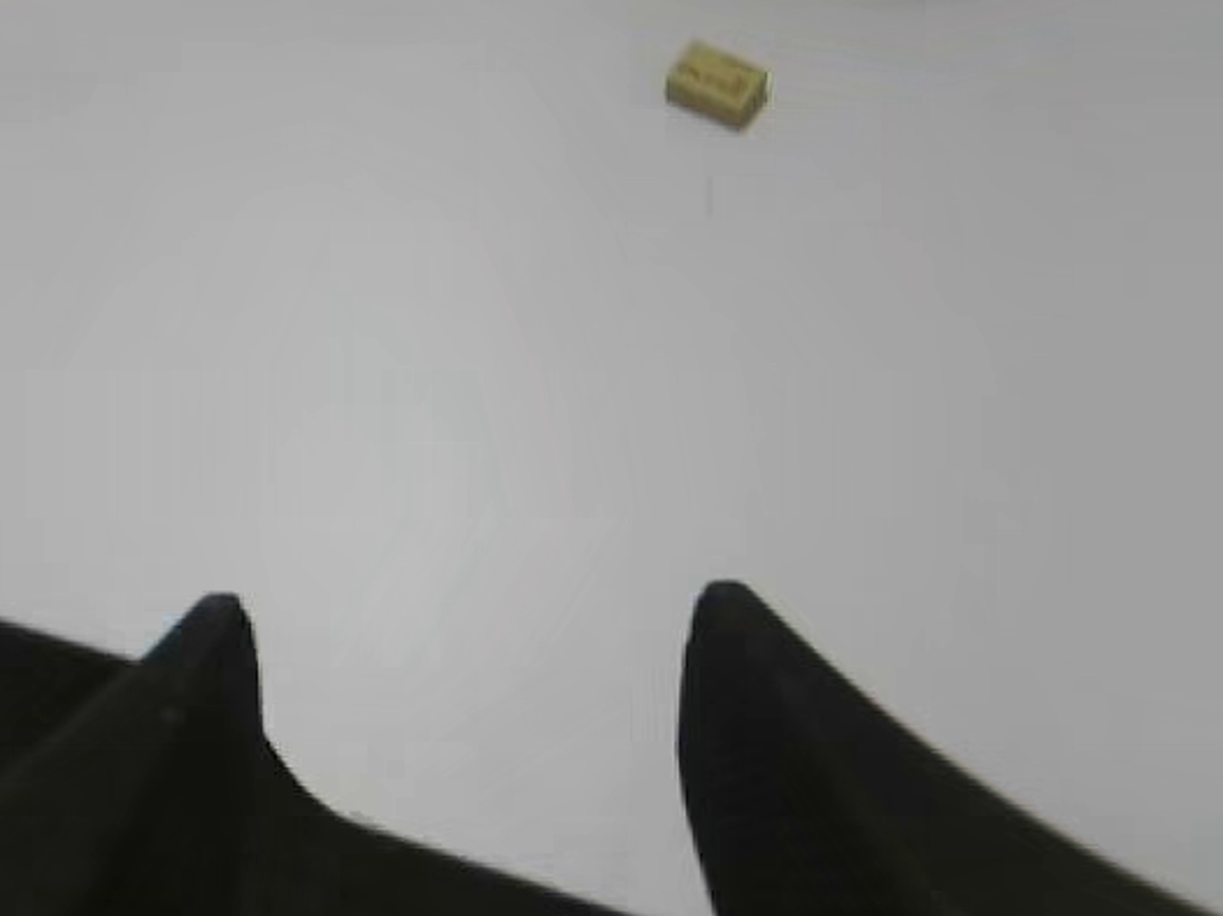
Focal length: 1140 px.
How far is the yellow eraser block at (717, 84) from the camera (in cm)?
40.7
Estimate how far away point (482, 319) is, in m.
0.39
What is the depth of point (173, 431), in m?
0.38
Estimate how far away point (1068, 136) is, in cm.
39.7
